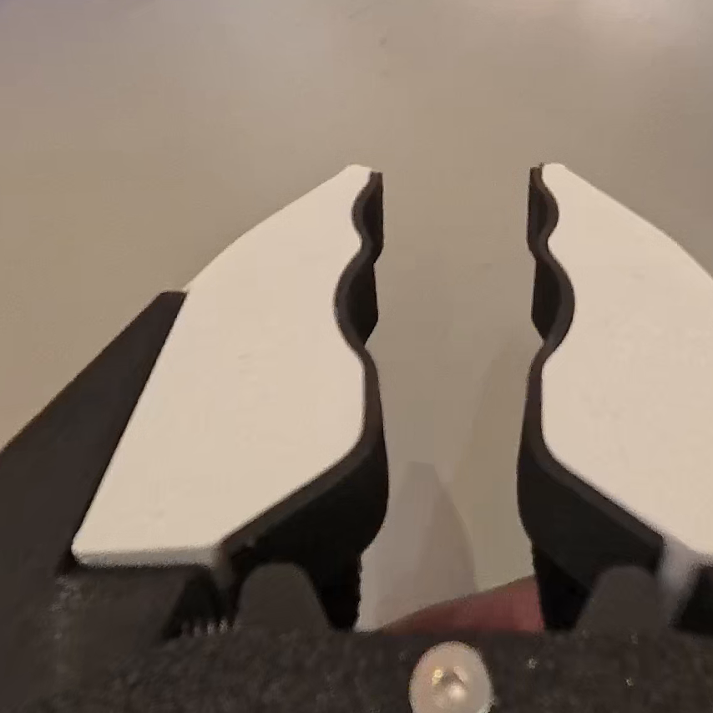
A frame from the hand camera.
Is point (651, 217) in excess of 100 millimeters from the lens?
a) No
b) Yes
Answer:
b
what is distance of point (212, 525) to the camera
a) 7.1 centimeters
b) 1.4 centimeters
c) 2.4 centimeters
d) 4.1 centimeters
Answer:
a
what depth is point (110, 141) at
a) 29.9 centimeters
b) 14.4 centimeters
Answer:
a
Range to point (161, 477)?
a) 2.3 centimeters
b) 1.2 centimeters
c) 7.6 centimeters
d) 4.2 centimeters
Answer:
c
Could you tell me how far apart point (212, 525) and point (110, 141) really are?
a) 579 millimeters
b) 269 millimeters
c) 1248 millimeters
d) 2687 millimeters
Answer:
b
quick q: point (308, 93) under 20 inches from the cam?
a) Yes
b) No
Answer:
a
